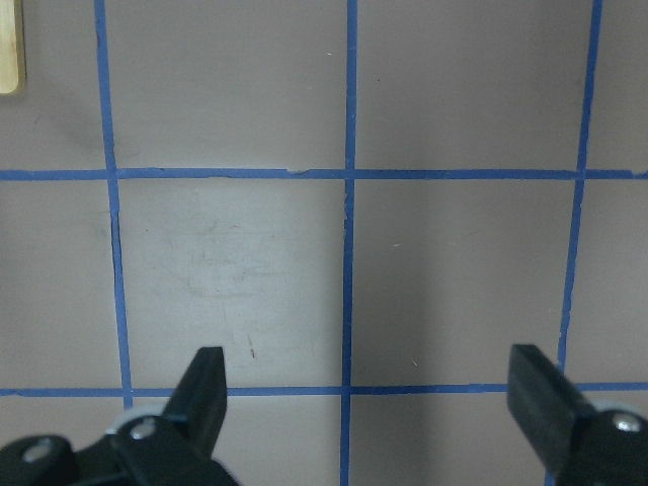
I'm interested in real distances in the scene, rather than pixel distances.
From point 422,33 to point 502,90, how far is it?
0.098 m

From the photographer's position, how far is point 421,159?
0.478 metres

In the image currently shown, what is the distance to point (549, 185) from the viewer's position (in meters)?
0.486

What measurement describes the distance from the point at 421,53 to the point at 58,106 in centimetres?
36.1

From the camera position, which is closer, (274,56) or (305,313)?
(274,56)

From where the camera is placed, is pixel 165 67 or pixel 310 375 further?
pixel 310 375

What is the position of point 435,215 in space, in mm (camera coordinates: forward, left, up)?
(486, -113, 31)

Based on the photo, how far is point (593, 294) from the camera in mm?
503

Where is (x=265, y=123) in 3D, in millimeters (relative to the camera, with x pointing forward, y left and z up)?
(468, 61, 121)

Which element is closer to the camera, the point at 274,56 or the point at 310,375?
the point at 274,56

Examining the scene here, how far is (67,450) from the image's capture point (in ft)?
0.294

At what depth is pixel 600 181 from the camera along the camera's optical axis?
48.8cm

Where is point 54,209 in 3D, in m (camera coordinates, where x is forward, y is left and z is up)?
(0.472, 0.274, 0.036)

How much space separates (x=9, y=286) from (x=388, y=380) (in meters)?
0.407

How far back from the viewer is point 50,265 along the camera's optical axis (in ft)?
1.574

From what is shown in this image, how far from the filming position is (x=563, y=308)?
1.652 ft

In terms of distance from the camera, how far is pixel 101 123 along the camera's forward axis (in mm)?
463

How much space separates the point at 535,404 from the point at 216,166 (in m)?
0.406

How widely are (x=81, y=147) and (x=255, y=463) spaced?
1.243 ft

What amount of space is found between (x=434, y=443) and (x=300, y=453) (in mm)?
149

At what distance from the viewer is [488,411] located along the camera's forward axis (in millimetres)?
517
